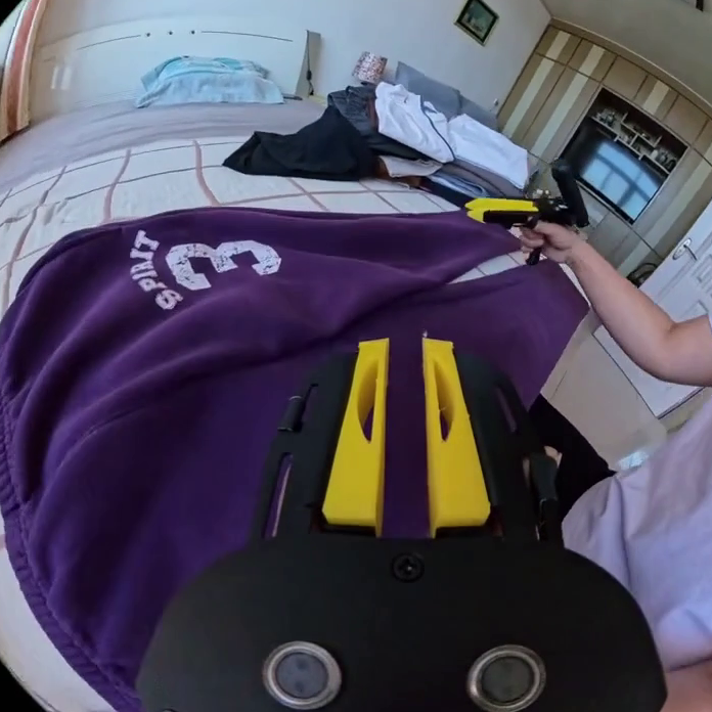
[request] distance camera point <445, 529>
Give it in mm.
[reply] 60 millimetres.
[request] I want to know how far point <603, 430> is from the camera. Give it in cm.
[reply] 138.4 centimetres.
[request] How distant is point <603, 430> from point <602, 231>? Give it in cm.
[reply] 283.9 centimetres.
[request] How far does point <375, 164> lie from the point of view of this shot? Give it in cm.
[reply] 67.4 centimetres.
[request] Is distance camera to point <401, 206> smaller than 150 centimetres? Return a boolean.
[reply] True
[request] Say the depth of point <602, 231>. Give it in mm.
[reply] 2571 millimetres.
